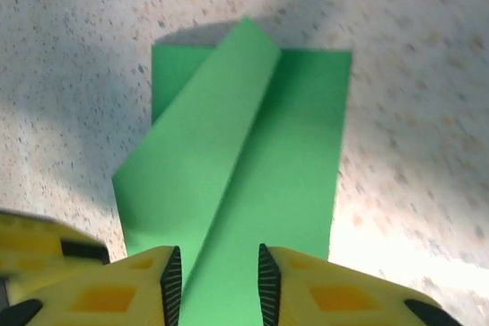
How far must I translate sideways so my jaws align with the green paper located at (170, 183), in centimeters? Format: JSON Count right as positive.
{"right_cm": -2.1}
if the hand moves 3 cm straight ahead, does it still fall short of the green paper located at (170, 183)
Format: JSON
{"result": true}
